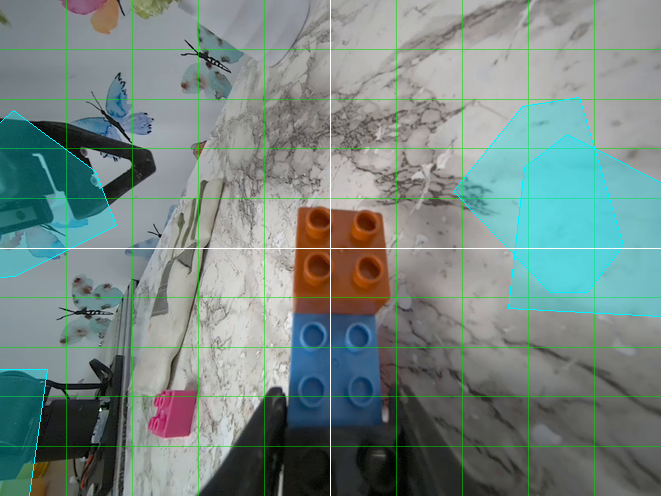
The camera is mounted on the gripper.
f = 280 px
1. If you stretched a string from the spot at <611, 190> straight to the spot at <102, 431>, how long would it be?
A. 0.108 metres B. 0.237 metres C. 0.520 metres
C
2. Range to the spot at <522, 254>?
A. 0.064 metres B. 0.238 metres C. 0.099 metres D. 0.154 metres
C
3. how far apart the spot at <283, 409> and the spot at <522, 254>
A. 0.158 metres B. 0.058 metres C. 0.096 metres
C
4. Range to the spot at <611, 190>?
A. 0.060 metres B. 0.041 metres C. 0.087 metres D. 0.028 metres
C
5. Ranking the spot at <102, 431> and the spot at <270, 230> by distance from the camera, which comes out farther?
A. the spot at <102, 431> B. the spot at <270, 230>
A
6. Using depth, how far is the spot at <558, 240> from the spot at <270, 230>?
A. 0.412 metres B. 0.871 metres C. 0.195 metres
C
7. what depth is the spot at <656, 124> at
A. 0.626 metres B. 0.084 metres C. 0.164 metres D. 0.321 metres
B
